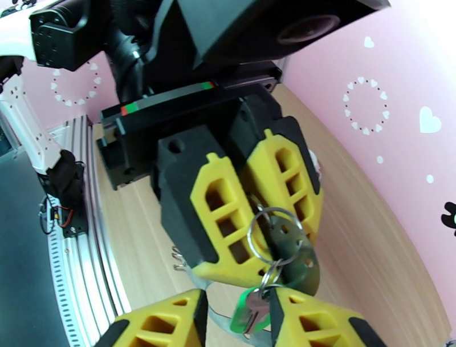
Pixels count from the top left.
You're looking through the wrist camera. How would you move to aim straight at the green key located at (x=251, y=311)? For a straight-on approach to the green key located at (x=251, y=311), shift the end effector 0.4 centimetres right and 1.2 centimetres down.
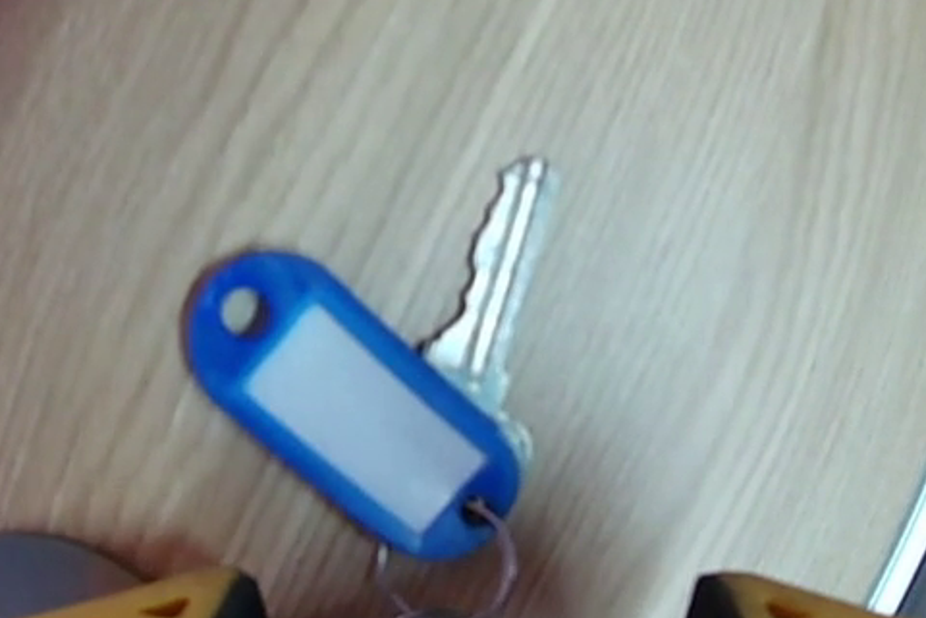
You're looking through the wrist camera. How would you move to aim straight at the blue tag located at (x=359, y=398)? For a straight-on approach to the blue tag located at (x=359, y=398), shift the end effector 1.6 centimetres left and 2.0 centimetres up.
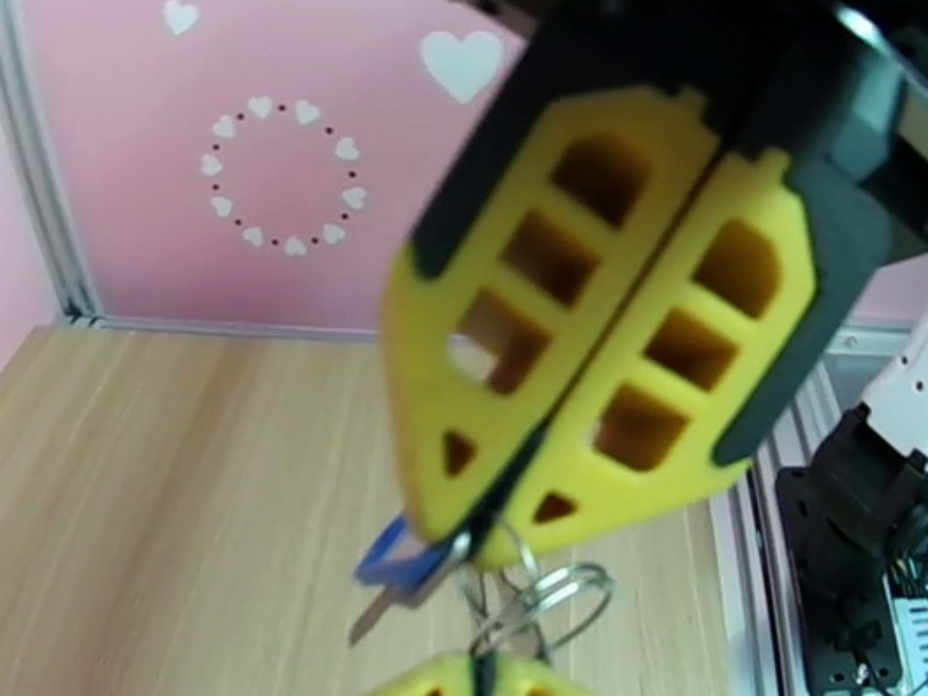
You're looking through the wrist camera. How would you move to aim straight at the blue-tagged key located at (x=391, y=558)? For a straight-on approach to the blue-tagged key located at (x=391, y=558), shift the end effector 1.6 centimetres left and 0.4 centimetres up.
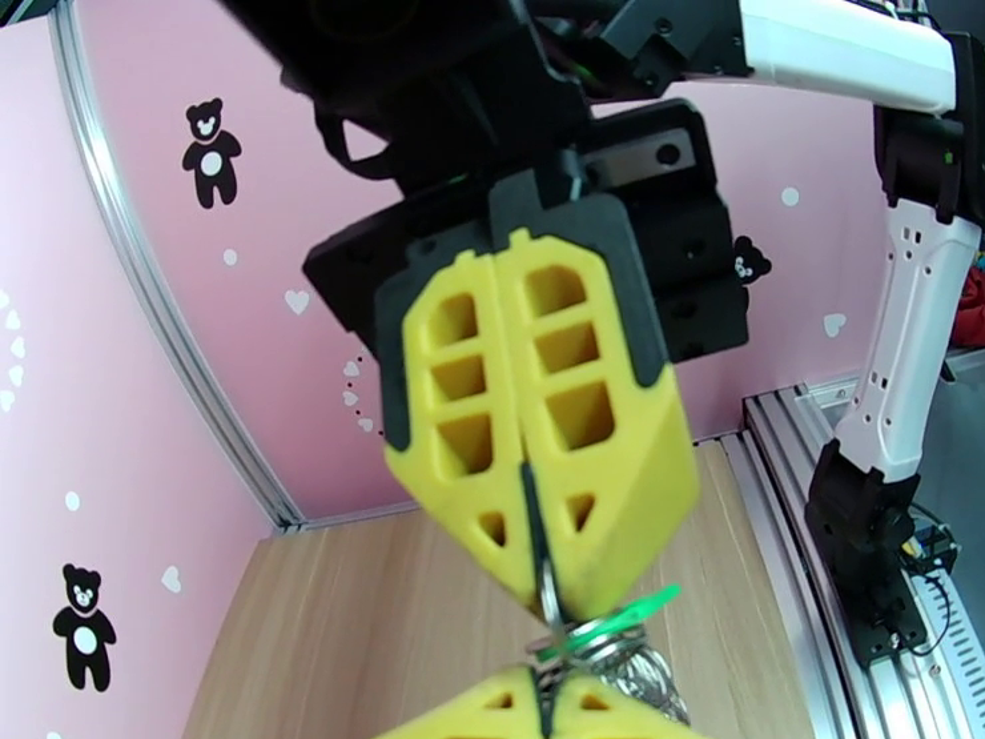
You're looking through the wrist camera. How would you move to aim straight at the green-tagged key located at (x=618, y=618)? For a straight-on approach to the green-tagged key located at (x=618, y=618), shift the end effector 0.9 centimetres right and 2.0 centimetres up.
